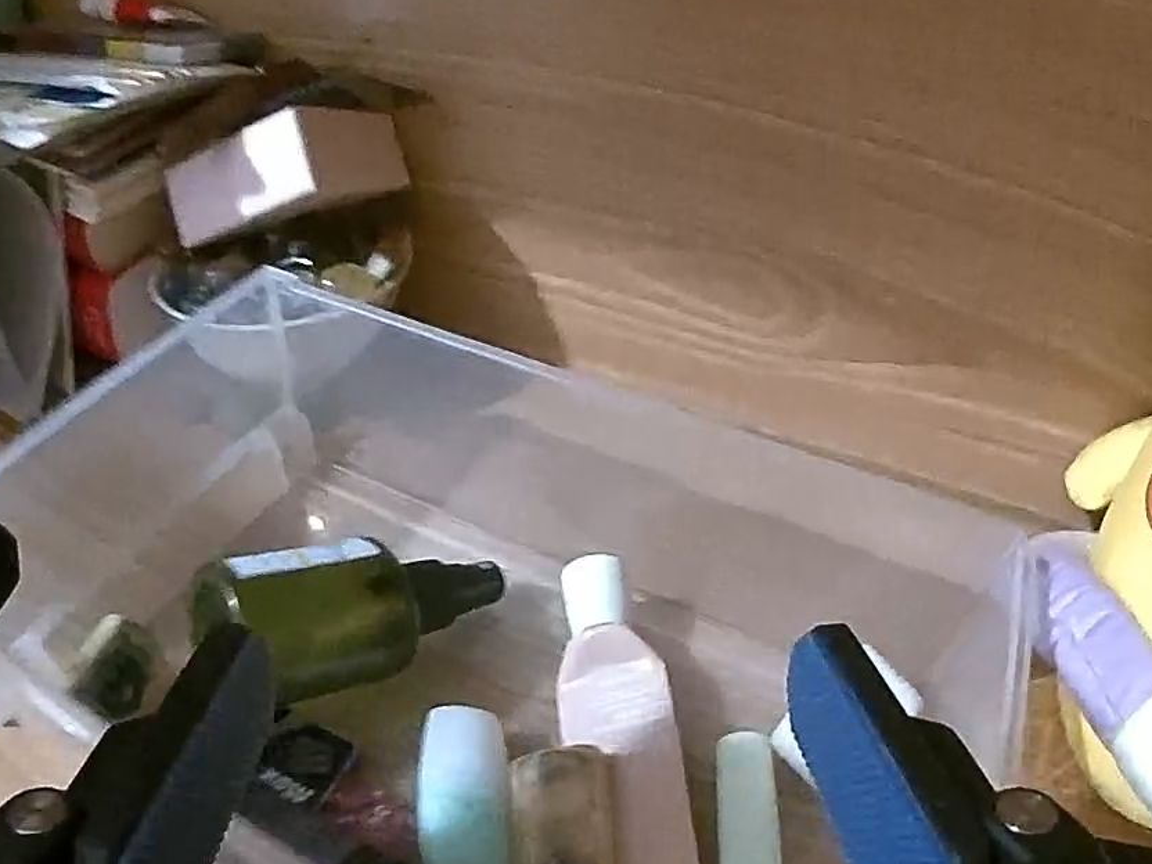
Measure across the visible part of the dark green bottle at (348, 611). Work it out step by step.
True span ≈ 3.8 cm
Edges: (339, 543), (359, 683)
Apparent span = √((359 - 339)² + (683 - 543)²) = 141 px
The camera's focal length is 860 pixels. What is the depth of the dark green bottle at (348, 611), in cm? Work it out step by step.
Depth = focal length × true span / apparent span = 860 × 3.8 / 141 = 23.2 cm
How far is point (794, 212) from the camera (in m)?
0.297
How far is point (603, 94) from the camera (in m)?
0.304
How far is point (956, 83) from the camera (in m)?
0.243
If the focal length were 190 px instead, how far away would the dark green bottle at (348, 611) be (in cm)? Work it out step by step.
Depth = focal length × true span / apparent span = 190 × 3.8 / 141 = 5.1 cm
